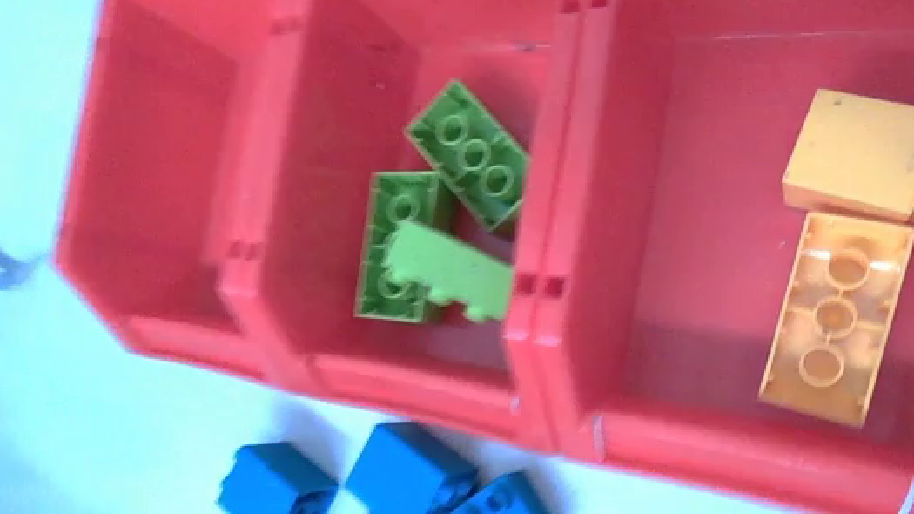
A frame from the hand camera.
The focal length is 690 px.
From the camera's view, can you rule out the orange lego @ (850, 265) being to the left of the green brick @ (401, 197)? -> yes
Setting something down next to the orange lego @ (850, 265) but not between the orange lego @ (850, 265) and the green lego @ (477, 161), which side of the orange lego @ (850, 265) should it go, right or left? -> right
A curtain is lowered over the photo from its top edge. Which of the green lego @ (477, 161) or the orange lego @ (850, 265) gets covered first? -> the green lego
